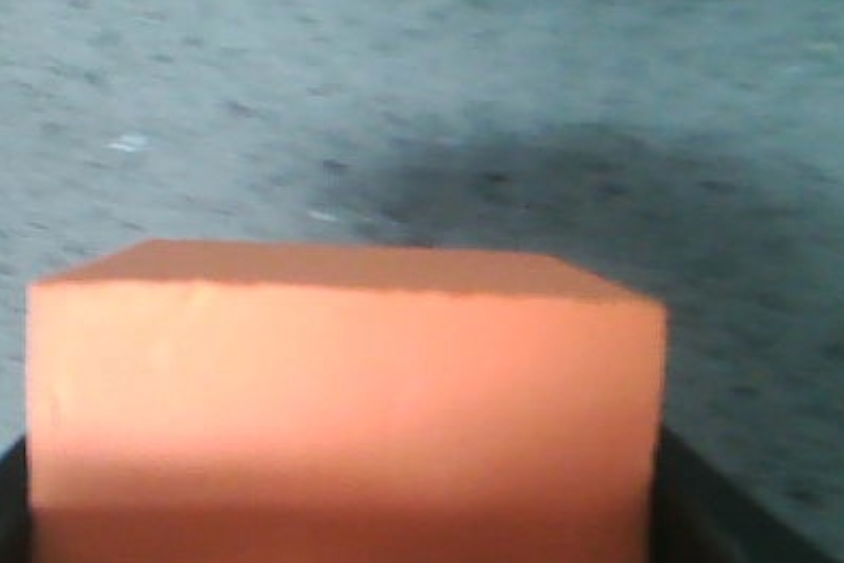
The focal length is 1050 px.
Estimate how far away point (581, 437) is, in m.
0.10
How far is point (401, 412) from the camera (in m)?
0.10
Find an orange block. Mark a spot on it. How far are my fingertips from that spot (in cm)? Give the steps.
Where the fingertips would meet: pixel (360, 485), depth ≈ 11.7 cm
Orange block: pixel (343, 478), depth ≈ 9.8 cm
Ahead = object depth − fingertip depth = 9.8 − 11.7 = -1.9 cm
Right of the fingertips ≈ -0.2 cm
Down from the fingertips ≈ -0.6 cm
Total distance = √(ahead² + right² + down²) = √((-1.9)² + (-0.2)² + (-0.6)²) = 2.0 cm
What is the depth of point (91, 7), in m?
0.23
